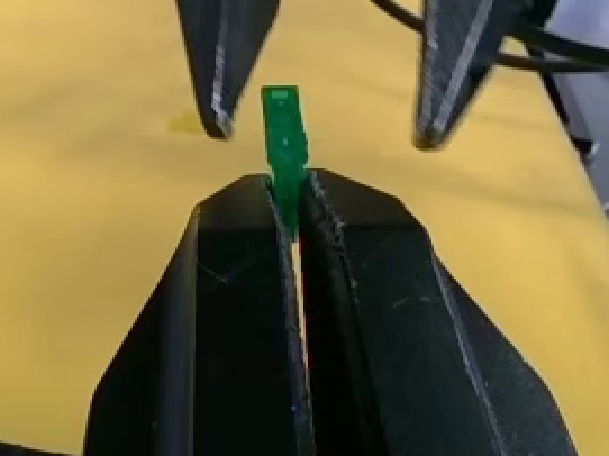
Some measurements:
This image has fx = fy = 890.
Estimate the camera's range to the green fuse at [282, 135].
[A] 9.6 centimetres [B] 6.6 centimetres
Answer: A
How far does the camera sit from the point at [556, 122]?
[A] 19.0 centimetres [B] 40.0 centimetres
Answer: B
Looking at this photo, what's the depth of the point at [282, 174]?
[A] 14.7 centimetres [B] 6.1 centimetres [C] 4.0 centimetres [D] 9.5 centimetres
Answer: D
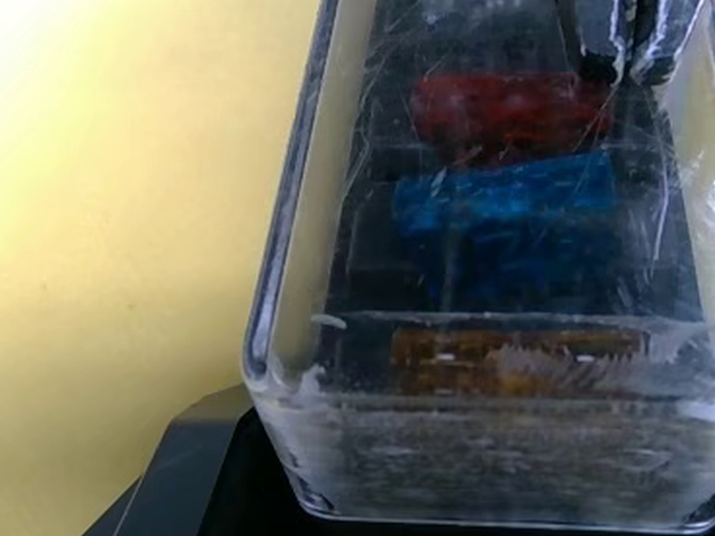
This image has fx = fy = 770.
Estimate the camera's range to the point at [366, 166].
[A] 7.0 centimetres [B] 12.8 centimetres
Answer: A
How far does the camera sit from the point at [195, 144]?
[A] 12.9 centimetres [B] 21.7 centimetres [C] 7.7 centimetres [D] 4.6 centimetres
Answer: A
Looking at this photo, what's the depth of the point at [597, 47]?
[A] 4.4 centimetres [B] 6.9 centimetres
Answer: B
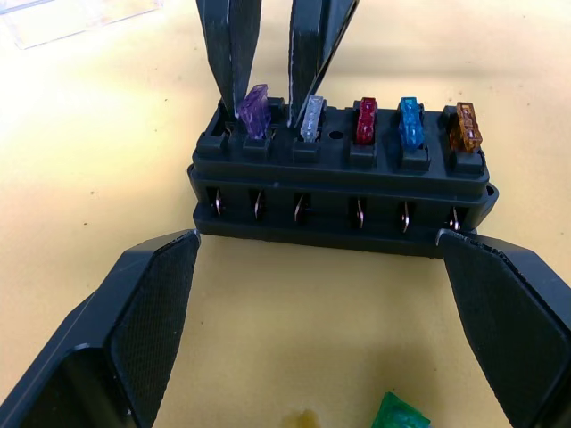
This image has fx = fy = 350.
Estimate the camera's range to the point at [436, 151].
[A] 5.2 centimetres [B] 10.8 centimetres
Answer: B
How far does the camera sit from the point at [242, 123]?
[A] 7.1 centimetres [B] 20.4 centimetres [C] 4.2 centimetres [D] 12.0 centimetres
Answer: D
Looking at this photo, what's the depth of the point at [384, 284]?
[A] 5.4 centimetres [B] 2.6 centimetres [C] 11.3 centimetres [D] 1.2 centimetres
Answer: C
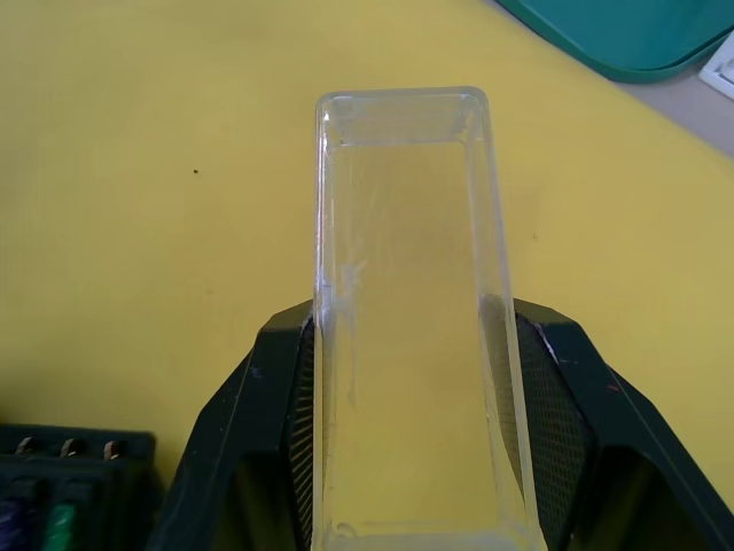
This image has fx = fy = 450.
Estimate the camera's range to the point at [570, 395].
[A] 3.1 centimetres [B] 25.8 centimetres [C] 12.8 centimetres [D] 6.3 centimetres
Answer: D
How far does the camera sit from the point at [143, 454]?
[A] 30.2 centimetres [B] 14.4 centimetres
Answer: B
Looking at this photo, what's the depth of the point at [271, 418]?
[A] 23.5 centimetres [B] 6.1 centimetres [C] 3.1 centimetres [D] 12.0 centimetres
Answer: B
